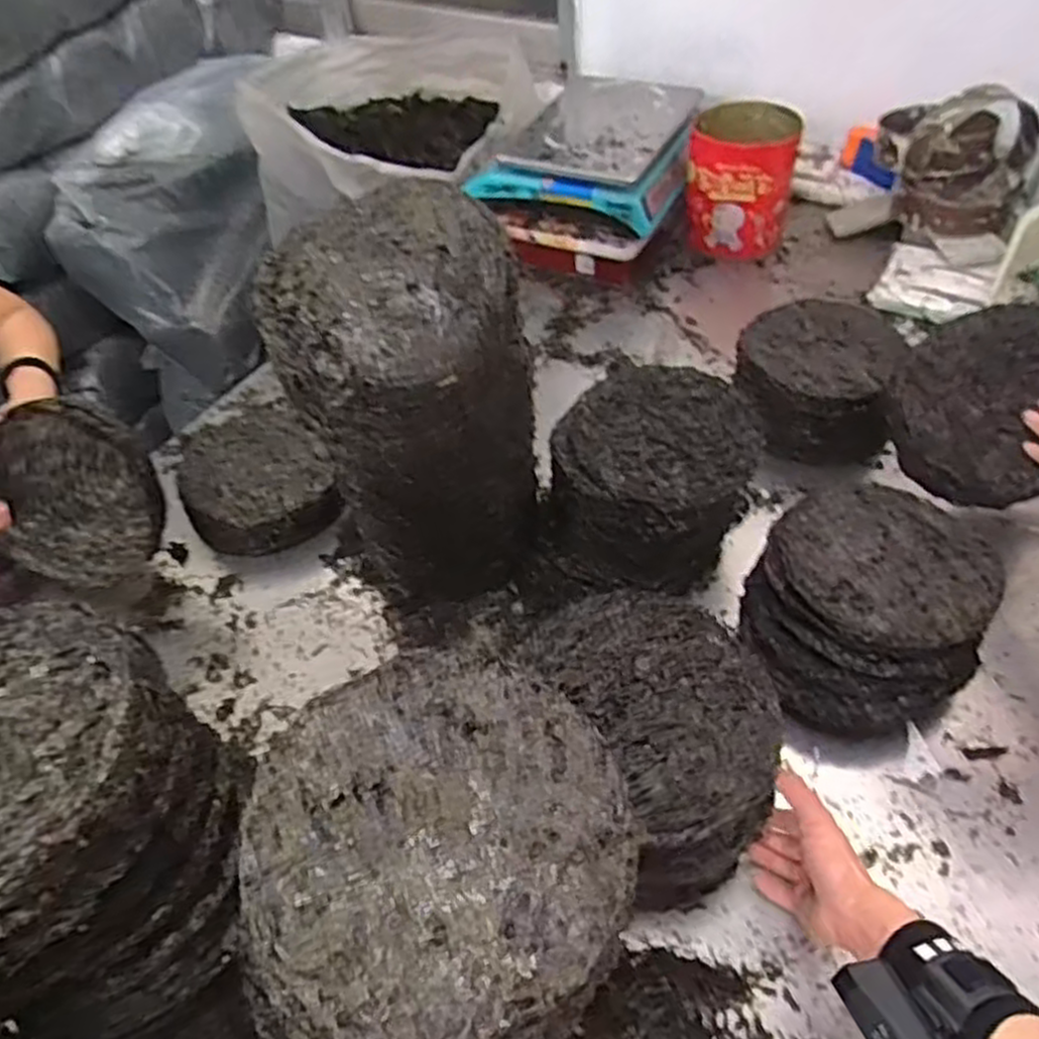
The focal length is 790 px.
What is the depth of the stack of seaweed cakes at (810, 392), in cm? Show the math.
Endpoints: (735, 348), (907, 348)
Physical size ≈ 22.5 cm
Size in pixels = 907 - 735 = 172 px
Distance from the camera = focal length * physical size / size in pixels = 790 * 22.5 / 172 = 103.3 cm
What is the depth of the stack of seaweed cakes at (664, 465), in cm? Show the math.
Endpoints: (651, 364), (651, 590)
Physical size ≈ 25.1 cm
Size in pixels = 590 - 364 = 226 px
Distance from the camera = focal length * physical size / size in pixels = 790 * 25.1 / 226 = 87.7 cm
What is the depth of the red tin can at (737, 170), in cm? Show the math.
Endpoints: (745, 99), (745, 261)
Physical size ≈ 26.2 cm
Size in pixels = 261 - 99 = 162 px
Distance from the camera = focal length * physical size / size in pixels = 790 * 26.2 / 162 = 127.8 cm
